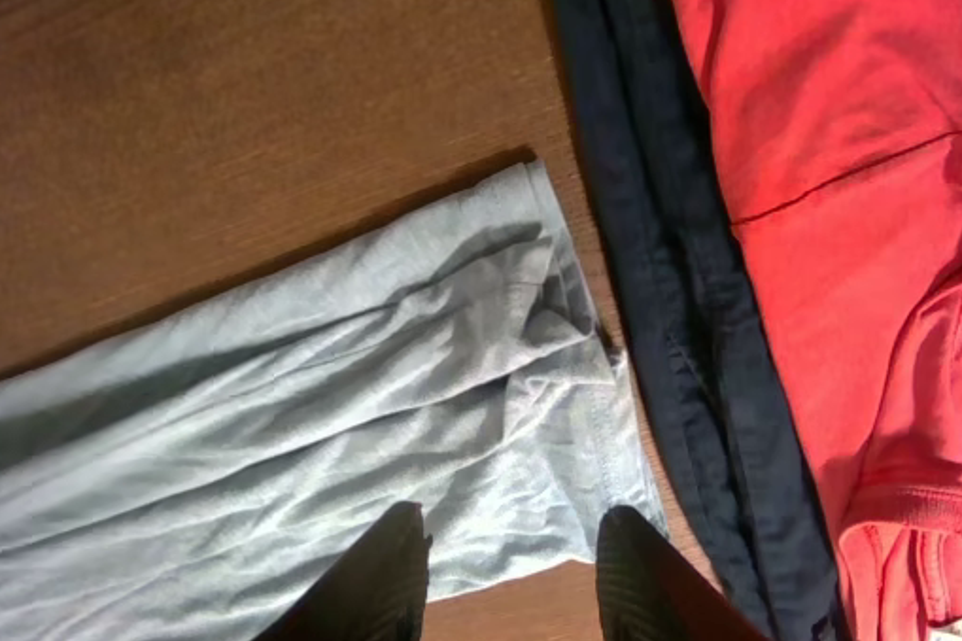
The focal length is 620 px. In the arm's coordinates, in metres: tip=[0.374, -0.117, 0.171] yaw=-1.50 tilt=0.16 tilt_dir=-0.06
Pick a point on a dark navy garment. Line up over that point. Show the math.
Dark navy garment: pixel (669, 256)
Going straight down, the gripper lands at: (504, 287)
Offset right in the picture ≈ 0.067 m
Offset up in the picture ≈ 0.013 m
Picture right, in the arm's axes = (cos(yaw), sin(yaw)) = (cos(-1.50), sin(-1.50)) = (0.071, -0.997)
Picture up, in the arm's axes = (-sin(yaw), cos(yaw)) = (0.997, 0.071)
Move = offset right * picture right + offset up * picture up = 0.067 * (0.071, -0.997) + 0.013 * (0.997, 0.071) = (0.018, -0.066) m
Goal = tip + move = (0.374, -0.117) + (0.018, -0.066) = (0.392, -0.183) m
Distance to move = sqrt(0.018^2 + (-0.066)^2) = 0.068 m
Lined up to begin with (within 0.02 m)? 0.068 >= 0.02, so no
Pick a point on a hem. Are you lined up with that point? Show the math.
Hem: pixel (622, 449)
Going straight down, the gripper lands at: (504, 287)
Offset right in the picture ≈ 0.054 m
Offset up in the picture ≈ -0.079 m
Picture right, in the arm's axes = (cos(yaw), sin(yaw)) = (cos(-1.50), sin(-1.50)) = (0.071, -0.997)
Picture up, in the arm's axes = (-sin(yaw), cos(yaw)) = (0.997, 0.071)
Move = offset right * picture right + offset up * picture up = 0.054 * (0.071, -0.997) + (-0.079) * (0.997, 0.071) = (-0.075, -0.059) m
Goal = tip + move = (0.374, -0.117) + (-0.075, -0.059) = (0.299, -0.176) m
Distance to move = sqrt((-0.075)^2 + (-0.059)^2) = 0.095 m
Lined up (within 0.02 m)? 0.095 >= 0.02, so no
